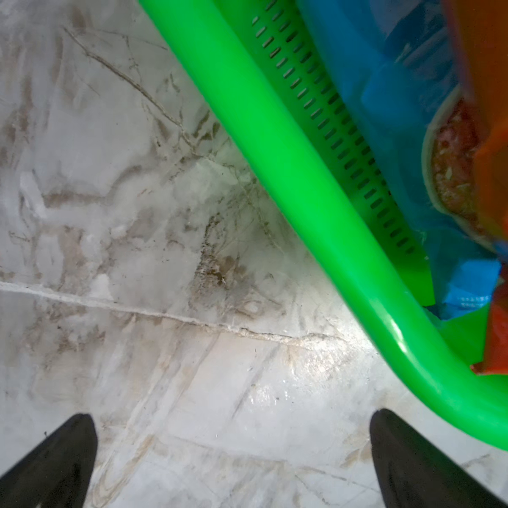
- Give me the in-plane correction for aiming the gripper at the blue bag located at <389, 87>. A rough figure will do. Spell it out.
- six centimetres to the right / nine centimetres up
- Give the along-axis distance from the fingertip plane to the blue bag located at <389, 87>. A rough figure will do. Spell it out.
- six centimetres
